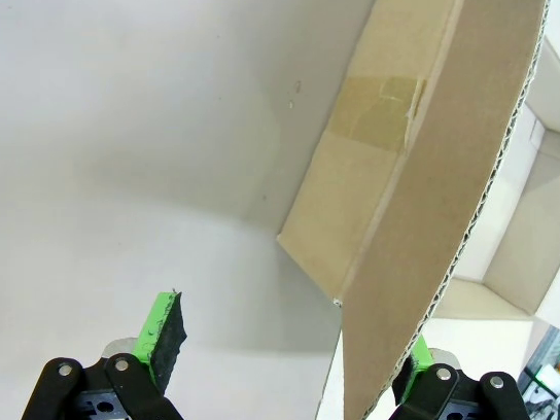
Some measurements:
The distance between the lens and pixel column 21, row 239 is 229 millimeters.
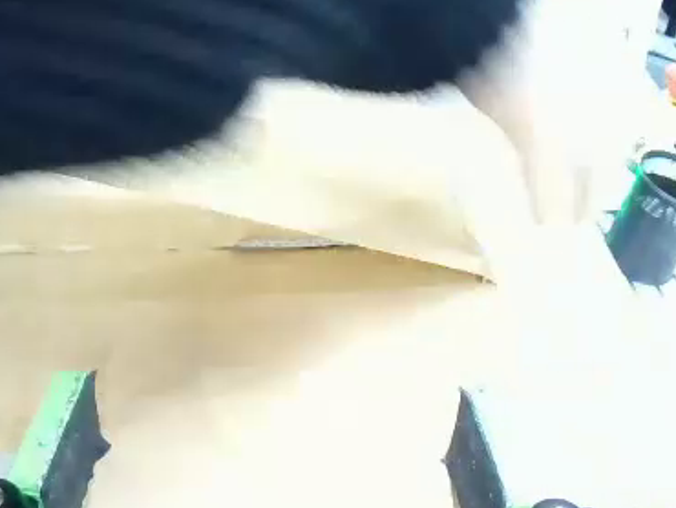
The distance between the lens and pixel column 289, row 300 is 329 millimeters.
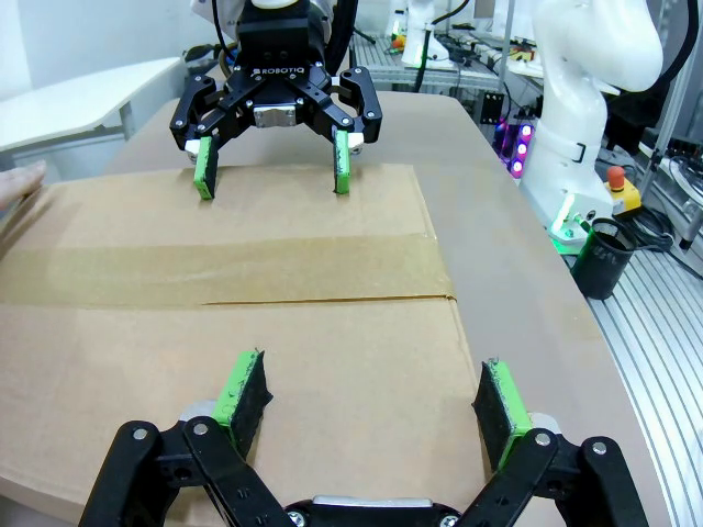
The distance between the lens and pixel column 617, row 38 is 380 millimeters.
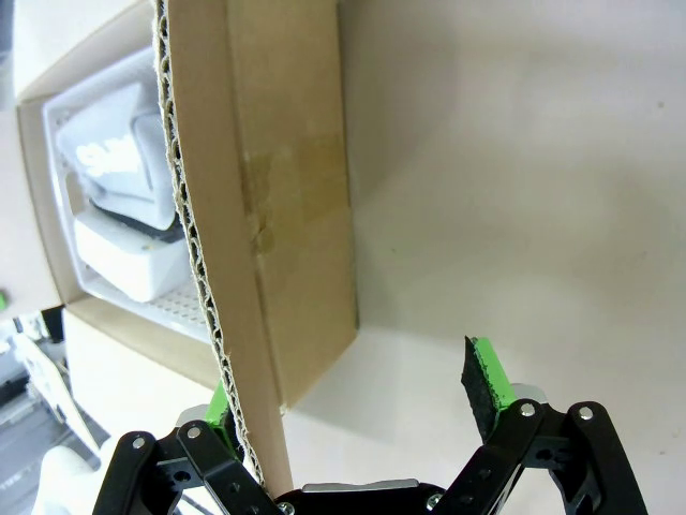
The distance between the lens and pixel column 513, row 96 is 191 millimeters.
